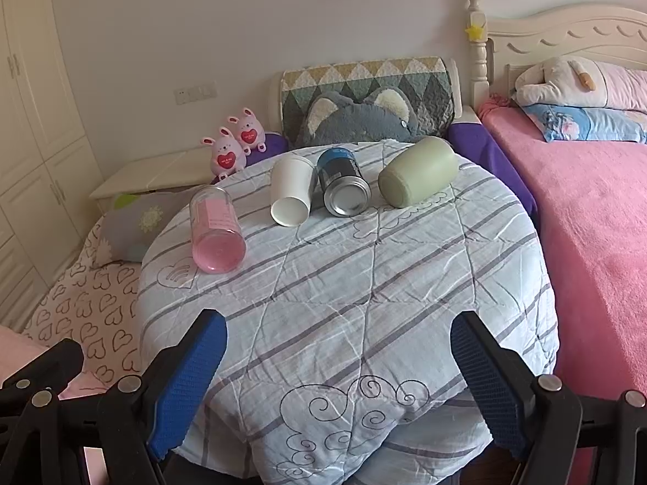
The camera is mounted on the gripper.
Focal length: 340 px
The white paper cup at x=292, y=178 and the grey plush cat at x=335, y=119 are 73.3 cm apart.
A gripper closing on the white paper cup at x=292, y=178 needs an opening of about 5.8 cm.
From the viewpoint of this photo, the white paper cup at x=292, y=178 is 46.4 cm away.
